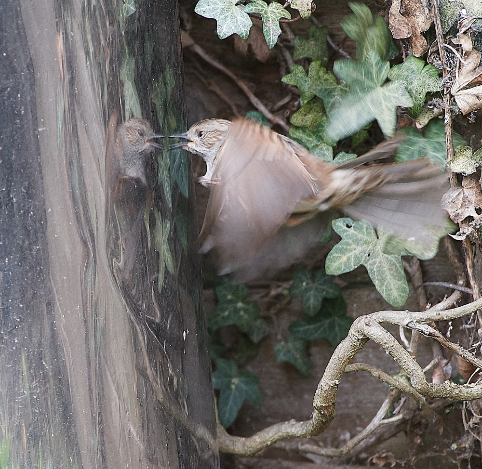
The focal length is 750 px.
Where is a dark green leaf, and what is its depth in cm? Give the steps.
Location: (369, 257)
Edge pixels: (332, 225), (407, 296)
Span in the image = √((407 - 332)² + (296 - 225)²) = 103 px
Physical span ≈ 5.4 cm
Depth = focal length × physical span / span in the image = 750 × 5.4 / 103 = 39.3 cm
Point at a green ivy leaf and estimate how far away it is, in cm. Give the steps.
Location: (366, 98)
Edge pixels: (338, 139), (387, 62)
Span in the image = √((387 - 338)² + (139 - 62)²) = 91 px
Physical span ≈ 4.6 cm
Depth = focal length × physical span / span in the image = 750 × 4.6 / 91 = 37.9 cm
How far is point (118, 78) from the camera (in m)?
0.286
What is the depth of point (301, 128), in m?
0.416
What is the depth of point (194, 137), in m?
0.371
